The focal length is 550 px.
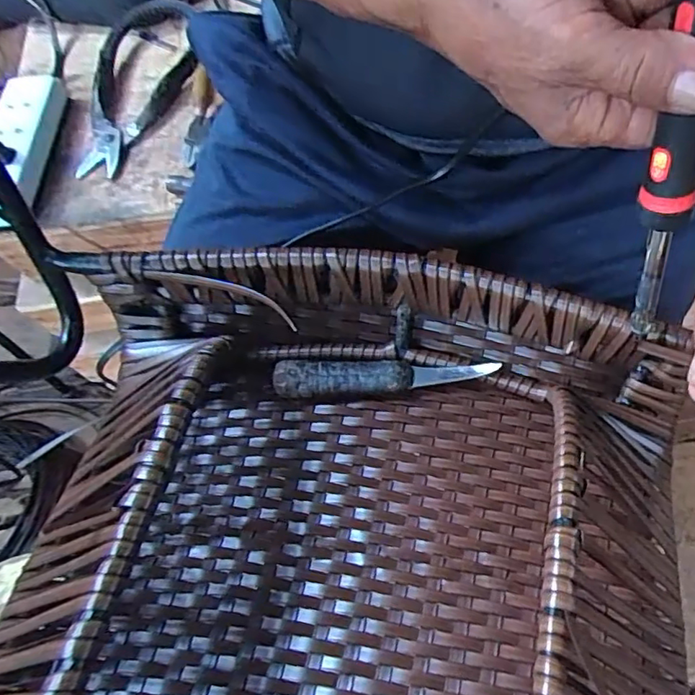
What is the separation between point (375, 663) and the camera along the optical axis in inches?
10.70

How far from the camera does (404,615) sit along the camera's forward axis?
286mm

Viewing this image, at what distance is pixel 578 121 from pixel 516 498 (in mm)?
215

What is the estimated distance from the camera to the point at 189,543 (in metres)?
0.327

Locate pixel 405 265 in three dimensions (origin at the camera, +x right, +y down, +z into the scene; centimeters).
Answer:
(4.0, -5.0, 34.7)

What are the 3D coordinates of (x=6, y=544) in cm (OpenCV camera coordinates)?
(-37.4, 22.7, 68.3)

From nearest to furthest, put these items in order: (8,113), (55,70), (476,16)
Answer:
1. (476,16)
2. (8,113)
3. (55,70)

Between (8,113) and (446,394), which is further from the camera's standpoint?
(8,113)

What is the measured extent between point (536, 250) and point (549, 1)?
0.196 meters

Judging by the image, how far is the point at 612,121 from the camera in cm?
21.5

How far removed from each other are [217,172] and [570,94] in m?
0.268

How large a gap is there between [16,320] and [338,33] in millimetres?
781

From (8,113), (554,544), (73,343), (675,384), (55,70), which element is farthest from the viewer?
(55,70)

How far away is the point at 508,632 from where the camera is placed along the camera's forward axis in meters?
0.276

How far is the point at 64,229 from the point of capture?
1.778ft

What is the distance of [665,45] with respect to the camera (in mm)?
179

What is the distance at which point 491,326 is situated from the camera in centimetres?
35.4

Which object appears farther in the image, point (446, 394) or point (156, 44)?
point (156, 44)

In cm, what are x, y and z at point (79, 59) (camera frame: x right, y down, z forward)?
(-26.9, -29.7, 65.3)

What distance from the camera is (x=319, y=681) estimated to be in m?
0.270

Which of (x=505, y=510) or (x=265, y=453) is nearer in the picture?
(x=505, y=510)

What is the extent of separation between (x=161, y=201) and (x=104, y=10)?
0.839 ft

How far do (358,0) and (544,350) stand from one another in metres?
0.228
